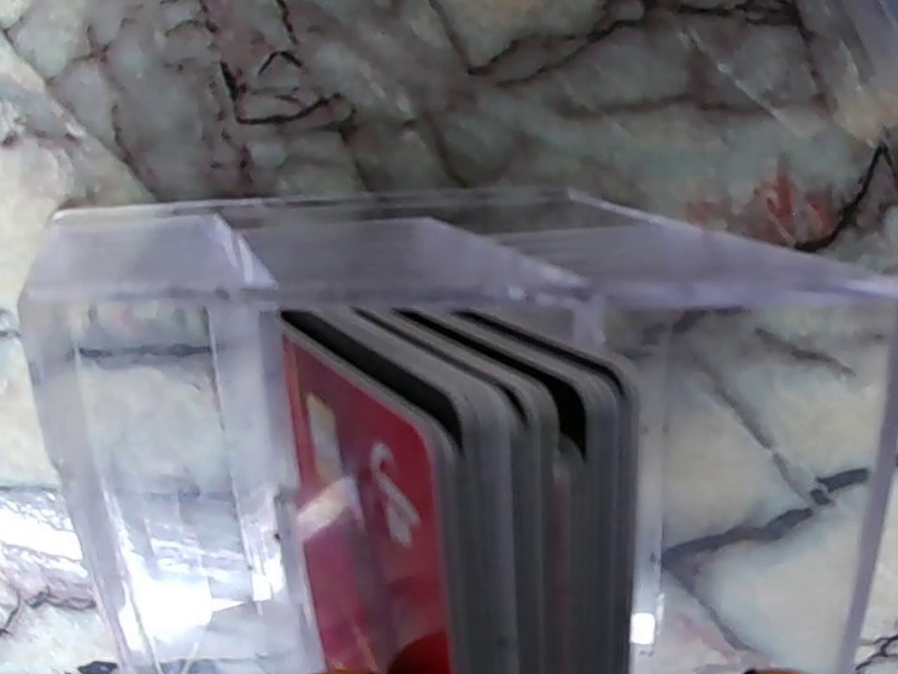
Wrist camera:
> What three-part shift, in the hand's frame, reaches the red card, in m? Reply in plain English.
The TCP reaches the red card after a tool-frame translation of 0.023 m to the left, 0.010 m up and 0.002 m back.
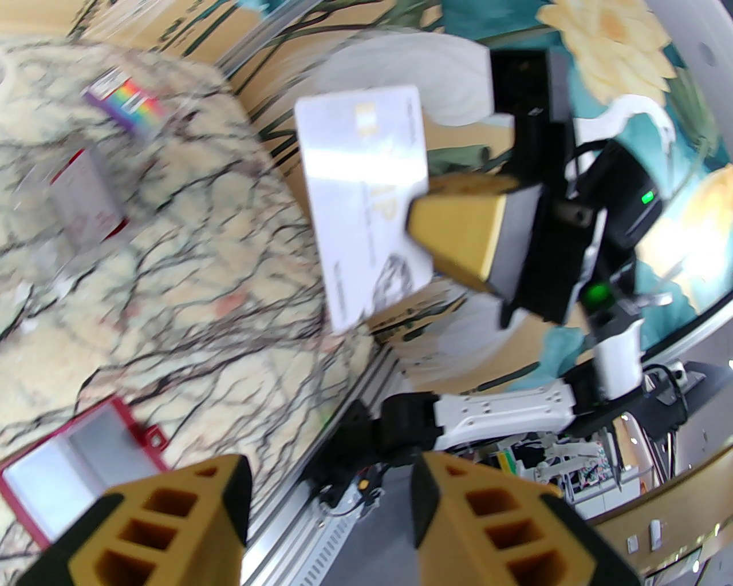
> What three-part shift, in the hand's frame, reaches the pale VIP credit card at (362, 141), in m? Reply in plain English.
The TCP reaches the pale VIP credit card at (362, 141) after a tool-frame translation of 0.019 m to the right, 0.068 m up and 0.070 m forward.
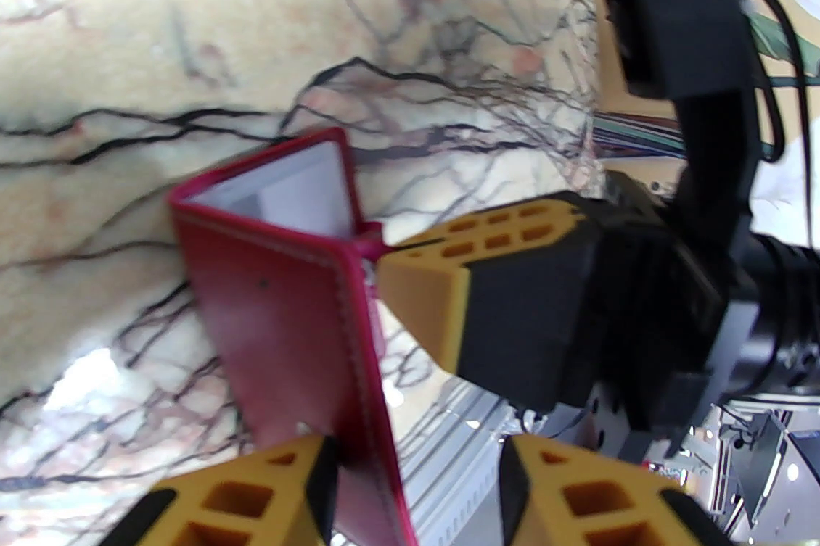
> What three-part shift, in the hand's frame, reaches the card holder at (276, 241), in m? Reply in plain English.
The TCP reaches the card holder after a tool-frame translation of 0.020 m to the left, 0.038 m up and 0.016 m forward.
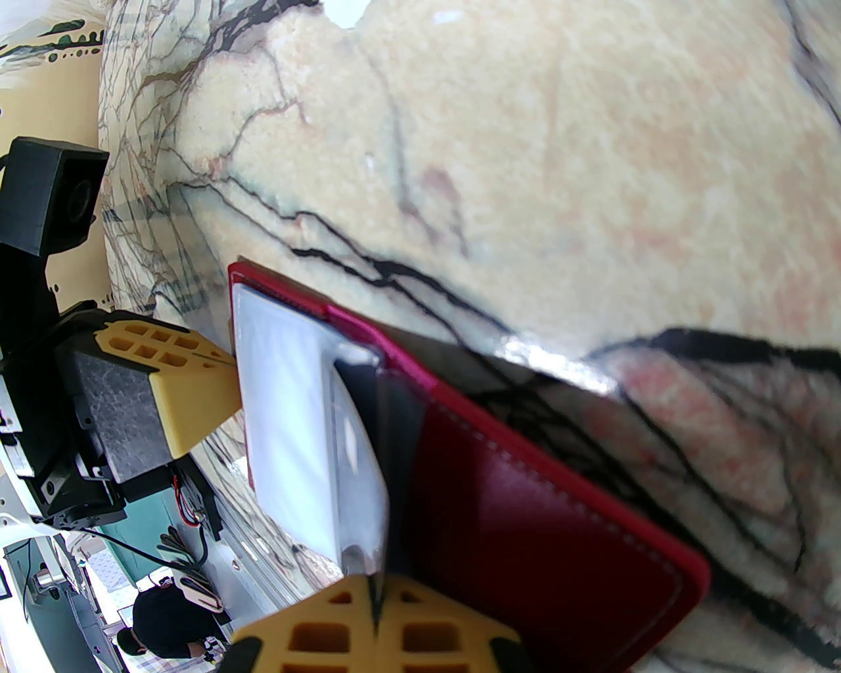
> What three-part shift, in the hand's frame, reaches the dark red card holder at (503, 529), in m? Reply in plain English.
The TCP reaches the dark red card holder after a tool-frame translation of 0.021 m to the right, 0.018 m up and 0.006 m back.
